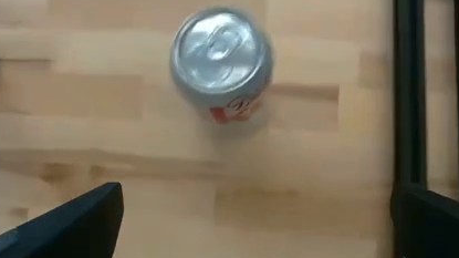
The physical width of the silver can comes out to 6.2 cm.
